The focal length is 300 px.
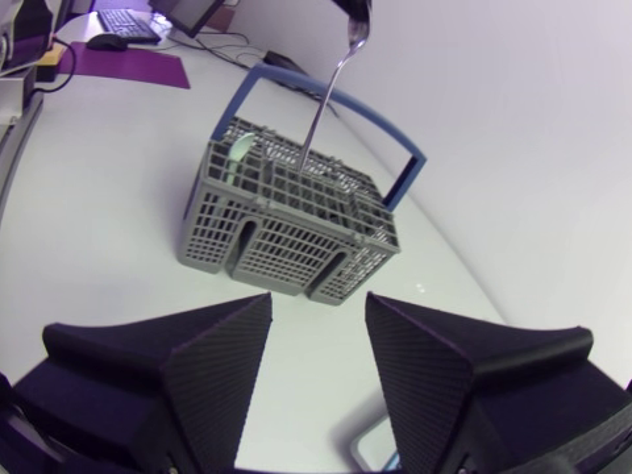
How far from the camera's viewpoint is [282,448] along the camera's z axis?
218mm

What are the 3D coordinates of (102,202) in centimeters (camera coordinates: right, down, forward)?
(-25.2, -3.8, 28.6)

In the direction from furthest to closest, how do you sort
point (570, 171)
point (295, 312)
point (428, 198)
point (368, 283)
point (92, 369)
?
point (428, 198)
point (570, 171)
point (368, 283)
point (295, 312)
point (92, 369)

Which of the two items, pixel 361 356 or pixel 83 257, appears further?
pixel 361 356

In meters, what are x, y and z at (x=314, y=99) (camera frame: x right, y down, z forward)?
(-0.009, -0.509, 1.030)

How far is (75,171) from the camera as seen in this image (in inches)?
11.23

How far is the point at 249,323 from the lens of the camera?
0.338 ft

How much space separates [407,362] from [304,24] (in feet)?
4.78

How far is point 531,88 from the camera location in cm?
52.6

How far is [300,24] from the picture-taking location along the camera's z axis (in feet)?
3.75

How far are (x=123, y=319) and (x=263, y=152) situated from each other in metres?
0.22

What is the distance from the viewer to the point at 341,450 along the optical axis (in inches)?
9.46

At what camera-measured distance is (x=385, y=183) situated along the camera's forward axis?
782 mm

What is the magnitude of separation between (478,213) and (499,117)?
0.837 ft

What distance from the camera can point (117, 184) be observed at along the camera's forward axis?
316 mm

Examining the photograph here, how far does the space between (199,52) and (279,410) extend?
1.04 metres

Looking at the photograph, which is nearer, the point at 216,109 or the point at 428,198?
the point at 216,109
